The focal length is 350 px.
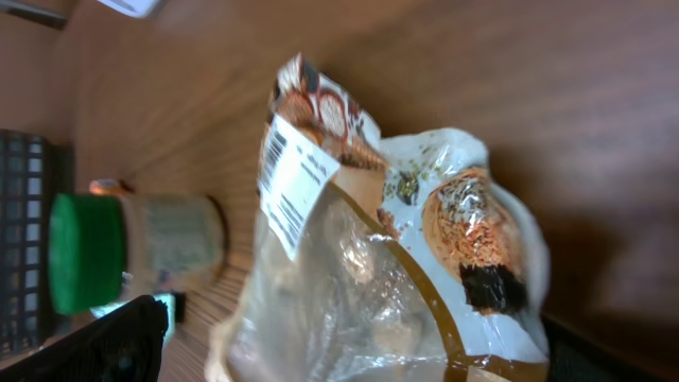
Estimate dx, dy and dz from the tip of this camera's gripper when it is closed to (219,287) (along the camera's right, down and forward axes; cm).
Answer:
(-8.0, 3.2, 13.9)

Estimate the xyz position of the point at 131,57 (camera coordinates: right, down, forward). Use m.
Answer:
(-0.231, -0.148, 0.383)

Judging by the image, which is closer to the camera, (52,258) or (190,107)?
(52,258)

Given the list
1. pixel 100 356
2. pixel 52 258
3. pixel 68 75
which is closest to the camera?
pixel 100 356

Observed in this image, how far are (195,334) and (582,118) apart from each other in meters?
0.269

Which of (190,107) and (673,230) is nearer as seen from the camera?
(673,230)

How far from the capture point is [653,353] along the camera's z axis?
0.086 meters

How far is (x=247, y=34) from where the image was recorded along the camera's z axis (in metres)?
0.219

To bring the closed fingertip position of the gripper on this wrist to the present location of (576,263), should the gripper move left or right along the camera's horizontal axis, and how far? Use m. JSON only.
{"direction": "right", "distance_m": 0.069}

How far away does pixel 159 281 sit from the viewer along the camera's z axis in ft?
0.650

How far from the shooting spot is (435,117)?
12.9 centimetres

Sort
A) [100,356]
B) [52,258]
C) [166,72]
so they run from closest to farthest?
[100,356], [52,258], [166,72]

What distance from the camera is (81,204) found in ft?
0.596

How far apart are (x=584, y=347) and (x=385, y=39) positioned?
126 millimetres

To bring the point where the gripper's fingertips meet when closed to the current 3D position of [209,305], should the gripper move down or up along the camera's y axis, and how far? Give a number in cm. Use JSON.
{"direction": "down", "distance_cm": 4.7}

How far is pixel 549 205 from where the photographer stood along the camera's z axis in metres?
0.103

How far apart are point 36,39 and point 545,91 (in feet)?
3.607

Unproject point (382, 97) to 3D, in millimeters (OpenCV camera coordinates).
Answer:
(20, -39, 146)

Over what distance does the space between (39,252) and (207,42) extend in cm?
51.7

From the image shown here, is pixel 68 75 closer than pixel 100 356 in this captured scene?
No

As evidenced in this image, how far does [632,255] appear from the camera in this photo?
3.52 inches

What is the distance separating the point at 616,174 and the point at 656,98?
2.1 cm

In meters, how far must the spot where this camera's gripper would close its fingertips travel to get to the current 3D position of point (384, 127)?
0.081

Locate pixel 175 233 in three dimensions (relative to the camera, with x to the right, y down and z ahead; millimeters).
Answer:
(-95, 26, 202)

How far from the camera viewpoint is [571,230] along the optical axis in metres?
0.099

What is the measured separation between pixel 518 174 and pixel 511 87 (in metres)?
0.028

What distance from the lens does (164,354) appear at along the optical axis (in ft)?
0.965
